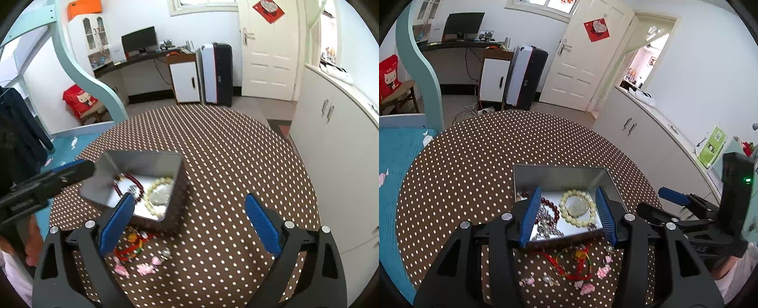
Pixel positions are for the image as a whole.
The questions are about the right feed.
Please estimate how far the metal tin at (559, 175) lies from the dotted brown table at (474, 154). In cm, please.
approx. 16.4cm

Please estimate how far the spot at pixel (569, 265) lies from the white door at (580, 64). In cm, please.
approx. 222.5cm

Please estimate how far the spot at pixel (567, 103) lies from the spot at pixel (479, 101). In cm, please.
approx. 139.7cm

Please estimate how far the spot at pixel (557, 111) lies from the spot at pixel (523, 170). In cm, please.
approx. 202.0cm

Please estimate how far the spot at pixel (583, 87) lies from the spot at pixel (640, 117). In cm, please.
approx. 142.7cm

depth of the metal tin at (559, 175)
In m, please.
approx. 0.210m

